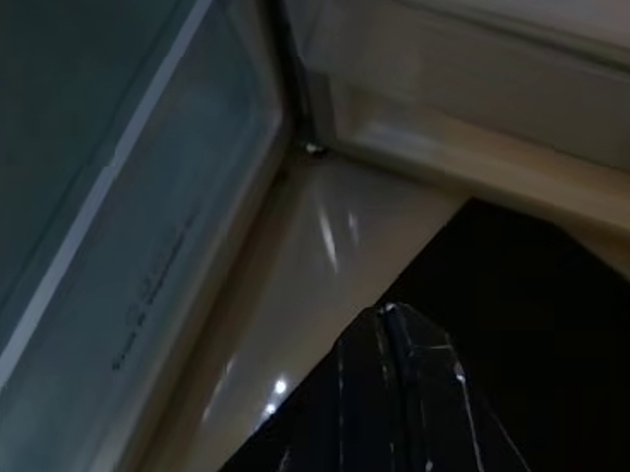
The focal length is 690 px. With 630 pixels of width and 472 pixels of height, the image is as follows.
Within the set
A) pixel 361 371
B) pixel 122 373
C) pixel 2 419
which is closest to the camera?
pixel 361 371

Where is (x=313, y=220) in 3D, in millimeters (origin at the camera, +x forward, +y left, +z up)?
(761, 2, 17)

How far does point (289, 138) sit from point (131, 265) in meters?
0.25

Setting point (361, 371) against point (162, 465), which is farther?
point (162, 465)

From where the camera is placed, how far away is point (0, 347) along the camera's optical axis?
0.46 metres

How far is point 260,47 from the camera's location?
612 mm

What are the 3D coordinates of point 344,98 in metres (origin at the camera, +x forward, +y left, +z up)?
(0.662, -0.028, 0.131)

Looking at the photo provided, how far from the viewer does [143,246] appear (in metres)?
0.58

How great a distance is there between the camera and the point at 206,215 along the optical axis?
0.66 meters

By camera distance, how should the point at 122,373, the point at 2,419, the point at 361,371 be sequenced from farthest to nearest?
the point at 122,373, the point at 2,419, the point at 361,371

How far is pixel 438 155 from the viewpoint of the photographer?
70.2 cm

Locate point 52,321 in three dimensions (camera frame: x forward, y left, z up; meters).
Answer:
(0.477, 0.181, -0.059)

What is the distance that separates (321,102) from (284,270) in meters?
0.19

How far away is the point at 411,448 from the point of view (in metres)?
0.07

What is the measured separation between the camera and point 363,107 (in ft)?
2.24

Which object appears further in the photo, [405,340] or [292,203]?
[292,203]

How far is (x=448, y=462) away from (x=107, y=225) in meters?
0.46

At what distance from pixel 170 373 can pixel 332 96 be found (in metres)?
0.31

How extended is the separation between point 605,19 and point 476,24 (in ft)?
0.26

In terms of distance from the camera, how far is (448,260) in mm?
722

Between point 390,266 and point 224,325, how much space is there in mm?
187

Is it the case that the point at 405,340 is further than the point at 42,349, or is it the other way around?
the point at 42,349

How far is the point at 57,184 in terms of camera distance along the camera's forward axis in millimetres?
497
